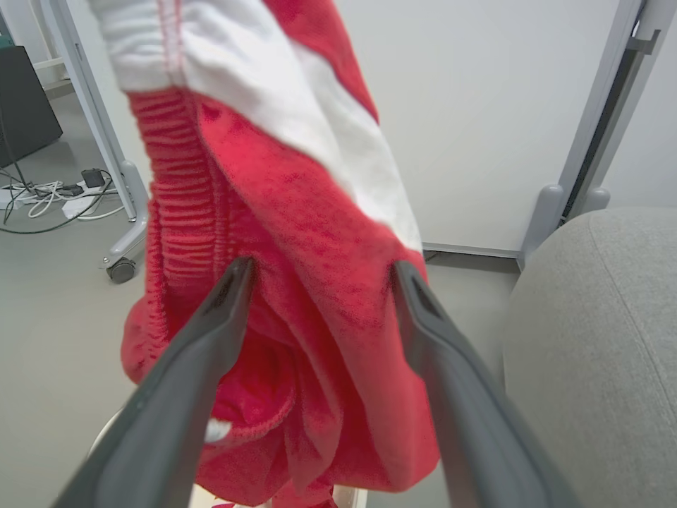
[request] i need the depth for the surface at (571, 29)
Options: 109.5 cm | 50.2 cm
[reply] 50.2 cm
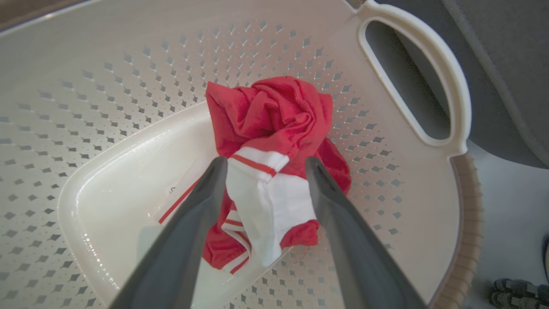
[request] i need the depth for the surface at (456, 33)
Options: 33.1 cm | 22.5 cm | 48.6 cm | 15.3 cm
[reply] 22.5 cm
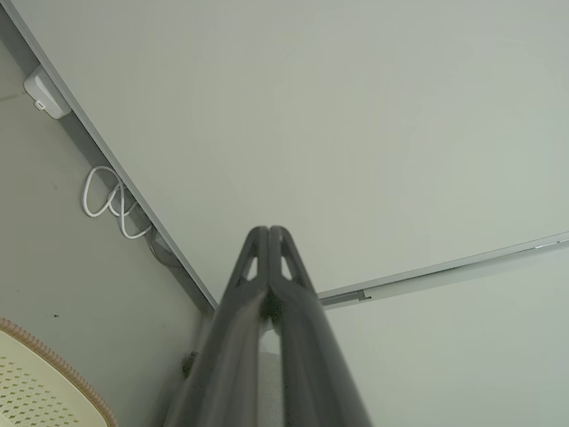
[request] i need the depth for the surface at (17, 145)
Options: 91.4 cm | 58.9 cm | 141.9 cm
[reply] 58.9 cm
